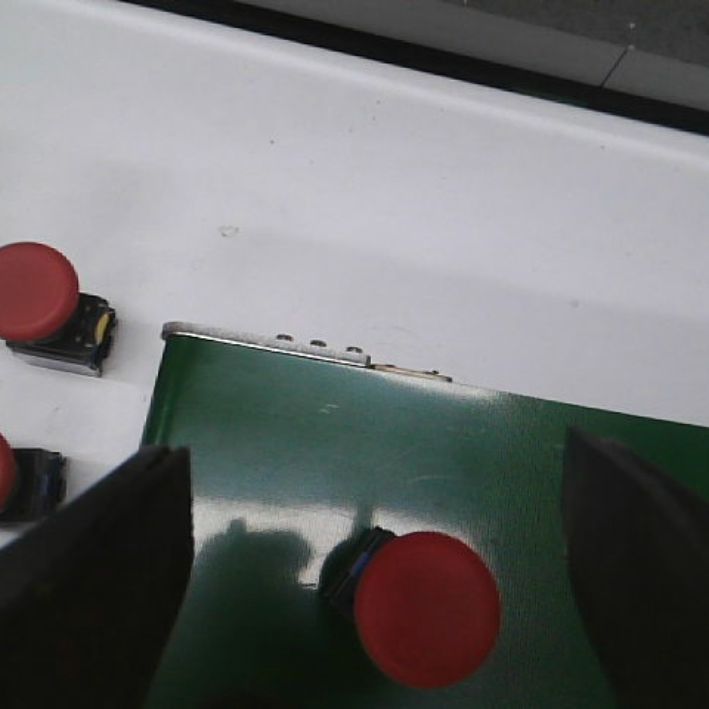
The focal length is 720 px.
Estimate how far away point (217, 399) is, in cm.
26.8
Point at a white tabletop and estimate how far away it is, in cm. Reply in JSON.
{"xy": [421, 192], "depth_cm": 38.1}
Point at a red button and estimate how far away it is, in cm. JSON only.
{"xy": [424, 606], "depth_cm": 17.4}
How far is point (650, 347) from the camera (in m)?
0.369
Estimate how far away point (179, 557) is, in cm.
10.8
